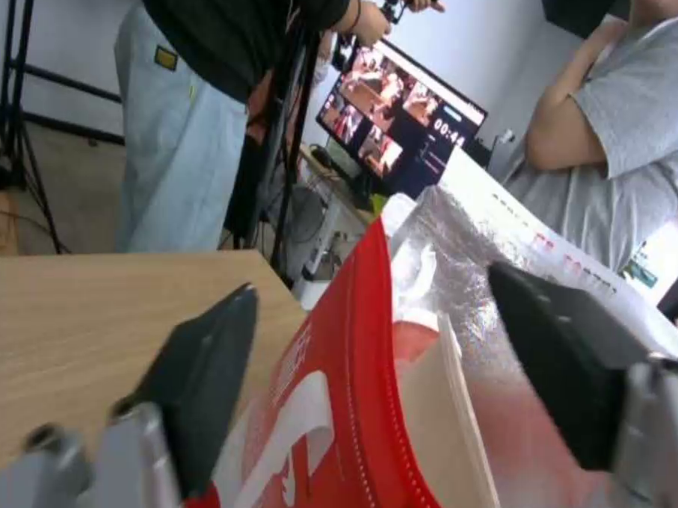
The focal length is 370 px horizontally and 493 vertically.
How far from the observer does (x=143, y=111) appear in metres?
0.80

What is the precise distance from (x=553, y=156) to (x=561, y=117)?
2.17 inches

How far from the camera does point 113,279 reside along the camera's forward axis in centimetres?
48.0

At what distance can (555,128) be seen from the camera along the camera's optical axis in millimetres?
684

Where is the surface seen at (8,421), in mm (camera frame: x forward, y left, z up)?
(299, 275, -105)

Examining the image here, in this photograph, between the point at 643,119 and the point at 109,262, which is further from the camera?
the point at 643,119

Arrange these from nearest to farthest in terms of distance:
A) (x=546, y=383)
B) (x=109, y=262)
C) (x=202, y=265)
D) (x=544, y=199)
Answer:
(x=546, y=383)
(x=109, y=262)
(x=202, y=265)
(x=544, y=199)

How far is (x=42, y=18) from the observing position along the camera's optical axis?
1847 mm

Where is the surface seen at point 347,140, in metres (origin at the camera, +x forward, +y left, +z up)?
(1.427, -0.035, 0.334)

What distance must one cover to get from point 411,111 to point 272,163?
21.20 inches

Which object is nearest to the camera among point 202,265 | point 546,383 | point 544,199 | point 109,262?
point 546,383

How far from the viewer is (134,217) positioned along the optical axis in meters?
0.85

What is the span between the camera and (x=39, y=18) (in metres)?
1.84

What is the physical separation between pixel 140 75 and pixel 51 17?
5.324 feet

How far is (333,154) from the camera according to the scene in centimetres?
153.0

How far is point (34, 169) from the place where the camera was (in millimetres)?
1441

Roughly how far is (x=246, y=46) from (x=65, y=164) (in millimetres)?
1597

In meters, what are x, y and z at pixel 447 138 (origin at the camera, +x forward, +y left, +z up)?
(1.279, -0.382, 0.304)

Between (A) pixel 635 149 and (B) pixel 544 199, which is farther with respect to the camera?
(B) pixel 544 199

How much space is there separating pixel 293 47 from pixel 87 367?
79.1 centimetres

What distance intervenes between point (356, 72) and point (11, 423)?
135.1cm

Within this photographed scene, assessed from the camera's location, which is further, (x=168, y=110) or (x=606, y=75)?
(x=168, y=110)

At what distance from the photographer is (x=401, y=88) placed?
135.4 cm
